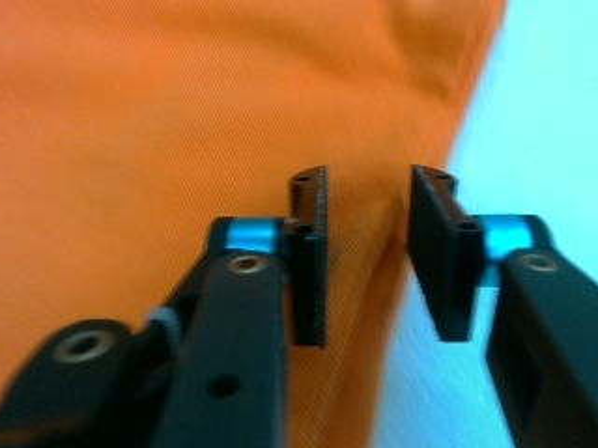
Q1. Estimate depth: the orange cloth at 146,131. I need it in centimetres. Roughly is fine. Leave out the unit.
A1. 13

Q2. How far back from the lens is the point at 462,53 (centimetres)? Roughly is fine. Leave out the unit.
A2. 13

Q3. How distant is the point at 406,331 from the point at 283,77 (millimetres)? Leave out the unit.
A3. 88

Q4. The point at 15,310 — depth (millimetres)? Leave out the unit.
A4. 109

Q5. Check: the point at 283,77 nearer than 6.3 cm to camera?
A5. no

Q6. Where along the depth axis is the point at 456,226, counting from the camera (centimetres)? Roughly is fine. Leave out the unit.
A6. 8

